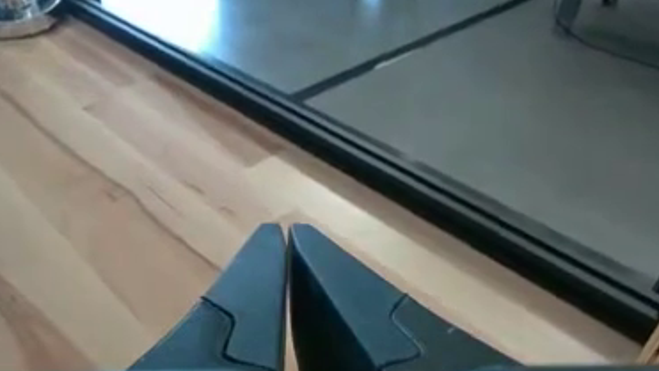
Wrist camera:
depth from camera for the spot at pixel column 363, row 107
218 centimeters
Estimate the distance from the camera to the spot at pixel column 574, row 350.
32 centimeters
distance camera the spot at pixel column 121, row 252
34 centimeters
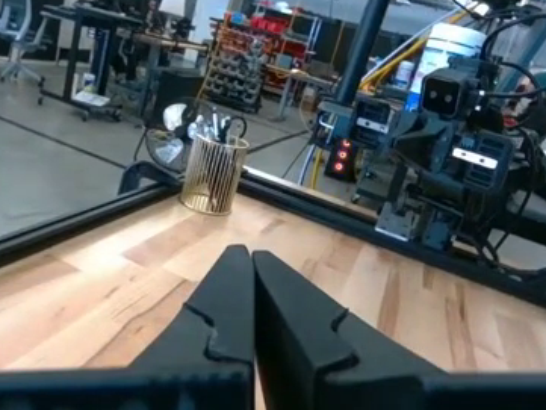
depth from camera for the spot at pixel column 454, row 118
56 centimeters
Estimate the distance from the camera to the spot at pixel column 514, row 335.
50 centimeters
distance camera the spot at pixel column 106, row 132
321 centimeters
